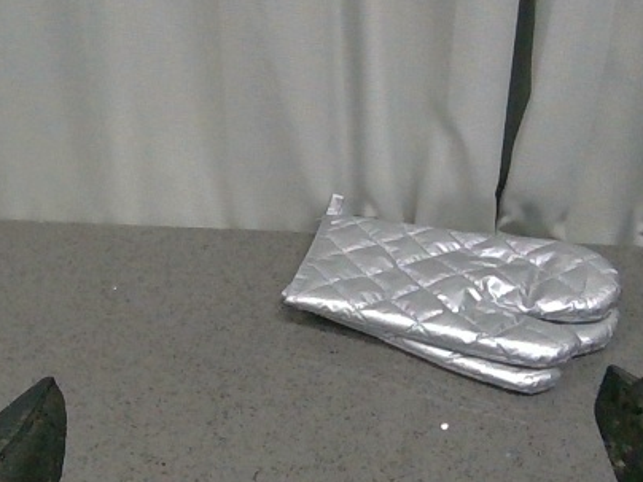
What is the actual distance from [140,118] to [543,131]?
37.4cm

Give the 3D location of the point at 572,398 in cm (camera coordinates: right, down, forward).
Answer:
(18.7, 11.9, 48.7)

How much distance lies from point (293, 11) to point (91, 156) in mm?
239

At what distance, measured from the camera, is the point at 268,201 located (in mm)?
645

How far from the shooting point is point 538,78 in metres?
0.580

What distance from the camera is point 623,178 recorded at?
0.662 meters

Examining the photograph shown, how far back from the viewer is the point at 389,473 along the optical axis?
406mm

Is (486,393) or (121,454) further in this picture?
(486,393)

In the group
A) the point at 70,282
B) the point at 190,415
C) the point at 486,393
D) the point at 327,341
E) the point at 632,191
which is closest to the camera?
the point at 190,415

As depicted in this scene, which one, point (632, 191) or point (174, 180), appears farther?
point (632, 191)

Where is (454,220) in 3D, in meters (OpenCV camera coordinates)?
(0.132, -0.020, 0.656)

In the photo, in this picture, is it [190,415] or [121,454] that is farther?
[190,415]

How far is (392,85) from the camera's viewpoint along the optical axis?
1.937ft

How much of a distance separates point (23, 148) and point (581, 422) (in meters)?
0.549

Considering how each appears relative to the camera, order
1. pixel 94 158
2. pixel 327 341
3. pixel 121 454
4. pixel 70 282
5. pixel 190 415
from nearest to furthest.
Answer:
pixel 121 454 < pixel 190 415 < pixel 327 341 < pixel 70 282 < pixel 94 158

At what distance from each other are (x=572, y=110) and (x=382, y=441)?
13.89 inches

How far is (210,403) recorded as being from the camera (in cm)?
44.5

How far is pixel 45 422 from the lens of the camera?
84mm

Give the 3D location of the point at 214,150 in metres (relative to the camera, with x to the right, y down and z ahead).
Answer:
(-0.105, -0.088, 0.616)

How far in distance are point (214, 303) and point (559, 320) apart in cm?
28.2

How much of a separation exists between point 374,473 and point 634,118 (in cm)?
43.1

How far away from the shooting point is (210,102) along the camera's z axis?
0.593m

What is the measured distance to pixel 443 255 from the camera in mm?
568
